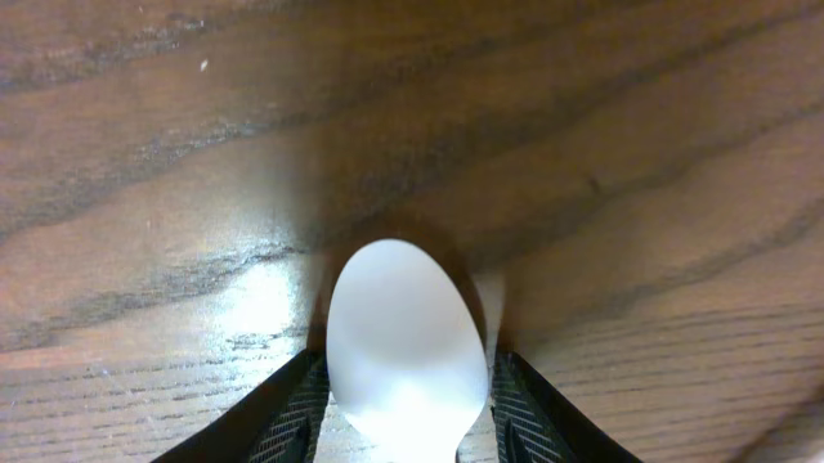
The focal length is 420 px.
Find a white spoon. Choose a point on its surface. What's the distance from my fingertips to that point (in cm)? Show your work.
Where the fingertips would meet: pixel (407, 383), depth ≈ 9.5 cm
White spoon: pixel (404, 351), depth ≈ 8.6 cm
Forward = object depth - fingertip depth = 8.6 - 9.5 = -0.9 cm
Right of the fingertips ≈ 0.0 cm
Down from the fingertips ≈ -1.0 cm
Total distance = √(forward² + right² + down²) = √((-0.9)² + 0.0² + (-1.0)²) = 1.3 cm
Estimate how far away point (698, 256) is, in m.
0.09
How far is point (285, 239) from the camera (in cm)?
8.5
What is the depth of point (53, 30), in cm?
7.2
